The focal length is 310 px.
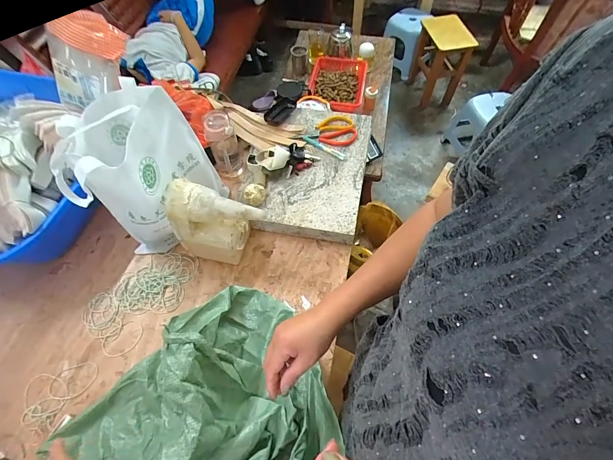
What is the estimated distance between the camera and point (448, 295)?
0.197 metres

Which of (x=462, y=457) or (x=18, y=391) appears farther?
(x=18, y=391)

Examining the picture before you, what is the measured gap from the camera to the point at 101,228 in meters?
0.773

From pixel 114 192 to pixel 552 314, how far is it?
606 mm

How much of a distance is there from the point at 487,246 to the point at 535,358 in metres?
0.067

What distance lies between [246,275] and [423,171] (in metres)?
1.412

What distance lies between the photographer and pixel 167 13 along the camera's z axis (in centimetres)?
161.0

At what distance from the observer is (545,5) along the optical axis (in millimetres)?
1570

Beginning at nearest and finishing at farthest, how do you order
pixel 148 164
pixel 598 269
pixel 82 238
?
pixel 598 269, pixel 148 164, pixel 82 238

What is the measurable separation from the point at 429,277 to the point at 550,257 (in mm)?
67

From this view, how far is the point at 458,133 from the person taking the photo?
1820mm

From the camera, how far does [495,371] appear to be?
0.549 ft

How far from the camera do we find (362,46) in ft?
4.633

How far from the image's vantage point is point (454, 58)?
5.958ft

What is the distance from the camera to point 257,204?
29.08 inches

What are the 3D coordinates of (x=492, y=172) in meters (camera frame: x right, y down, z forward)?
(0.125, -0.039, 0.209)

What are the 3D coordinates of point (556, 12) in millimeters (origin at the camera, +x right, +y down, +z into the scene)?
(1224, -1065, 1524)

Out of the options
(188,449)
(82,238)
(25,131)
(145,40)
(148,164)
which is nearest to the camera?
(188,449)

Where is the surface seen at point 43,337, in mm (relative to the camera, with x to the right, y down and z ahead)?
(-561, 229, 663)

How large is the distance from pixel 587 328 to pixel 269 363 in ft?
1.158

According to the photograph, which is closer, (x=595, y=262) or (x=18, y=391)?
(x=595, y=262)

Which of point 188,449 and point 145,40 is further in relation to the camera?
point 145,40
